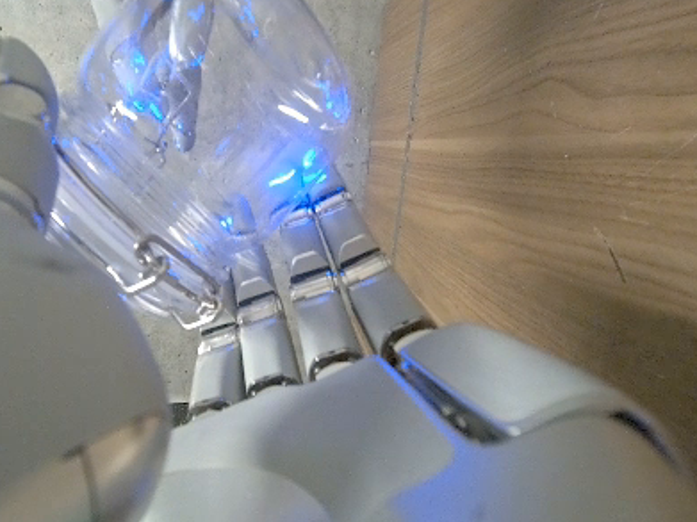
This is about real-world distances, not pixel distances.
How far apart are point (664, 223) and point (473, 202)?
18.9cm

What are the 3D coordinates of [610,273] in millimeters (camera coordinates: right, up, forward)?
(141, -8, 265)

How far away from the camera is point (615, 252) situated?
26.3 centimetres

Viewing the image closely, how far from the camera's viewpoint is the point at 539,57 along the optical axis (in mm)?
342

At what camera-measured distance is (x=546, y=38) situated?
337 mm

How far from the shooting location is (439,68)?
51.8cm

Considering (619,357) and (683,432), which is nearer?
(683,432)

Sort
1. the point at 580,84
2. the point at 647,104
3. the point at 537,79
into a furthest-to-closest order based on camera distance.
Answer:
the point at 537,79 > the point at 580,84 > the point at 647,104

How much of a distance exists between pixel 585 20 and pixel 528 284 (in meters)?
0.158

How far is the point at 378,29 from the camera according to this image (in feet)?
2.576

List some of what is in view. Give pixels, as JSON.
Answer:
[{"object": "jar", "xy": [213, 82]}]

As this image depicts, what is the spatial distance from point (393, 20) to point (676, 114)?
0.575m

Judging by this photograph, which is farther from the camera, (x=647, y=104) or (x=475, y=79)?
(x=475, y=79)

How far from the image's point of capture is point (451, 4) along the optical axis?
49.9 centimetres

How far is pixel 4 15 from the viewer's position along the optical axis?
0.636 m

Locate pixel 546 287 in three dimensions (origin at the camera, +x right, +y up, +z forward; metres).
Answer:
(0.131, -0.019, 0.314)

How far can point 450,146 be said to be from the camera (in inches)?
18.84

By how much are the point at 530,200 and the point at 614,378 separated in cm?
13.1
